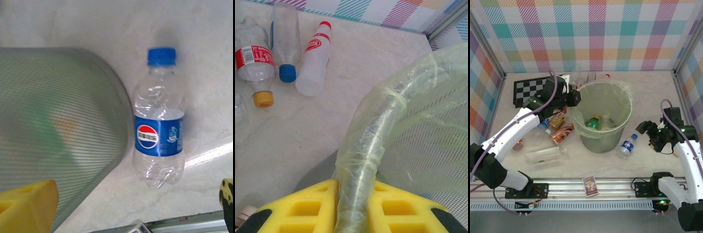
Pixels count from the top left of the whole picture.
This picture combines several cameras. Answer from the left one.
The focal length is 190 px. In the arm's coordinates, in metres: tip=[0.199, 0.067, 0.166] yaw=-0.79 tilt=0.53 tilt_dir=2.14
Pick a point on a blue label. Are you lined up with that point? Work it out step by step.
Blue label: pixel (159, 131)
Where the gripper would land: (204, 106)
Offset right in the picture ~ -0.033 m
Offset up in the picture ~ -0.018 m
Picture right, in the arm's axes = (cos(yaw), sin(yaw)) = (cos(-0.79), sin(-0.79)) = (0.704, -0.710)
Picture up, in the arm's axes = (-sin(yaw), cos(yaw)) = (0.710, 0.704)
Move = offset right * picture right + offset up * picture up = -0.033 * (0.704, -0.710) + (-0.018) * (0.710, 0.704) = (-0.036, 0.011) m
New position = tip + move = (0.199, 0.067) + (-0.036, 0.011) = (0.163, 0.078) m
Distance to move = sqrt((-0.036)**2 + 0.011**2) = 0.038 m
Lined up (within 0.02 m)? 0.038 >= 0.02, so no
